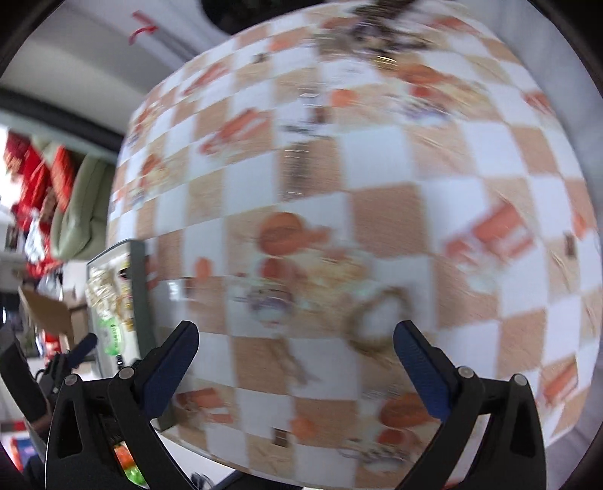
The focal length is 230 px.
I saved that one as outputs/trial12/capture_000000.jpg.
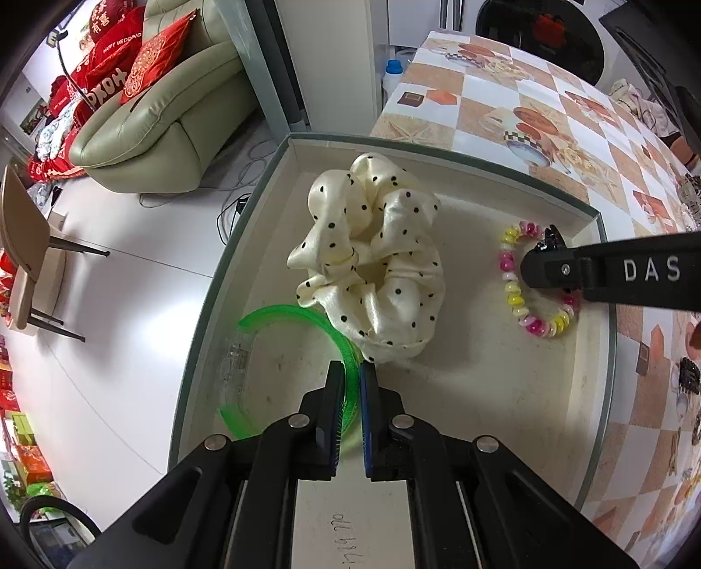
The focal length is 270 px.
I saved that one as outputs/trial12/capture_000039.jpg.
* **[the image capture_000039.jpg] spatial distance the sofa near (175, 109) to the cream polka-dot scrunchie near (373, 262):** 73 centimetres
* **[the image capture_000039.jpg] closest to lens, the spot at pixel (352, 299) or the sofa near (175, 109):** the spot at pixel (352, 299)
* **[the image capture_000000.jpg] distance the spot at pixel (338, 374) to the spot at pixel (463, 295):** 13 centimetres
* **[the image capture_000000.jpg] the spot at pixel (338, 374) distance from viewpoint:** 19 centimetres
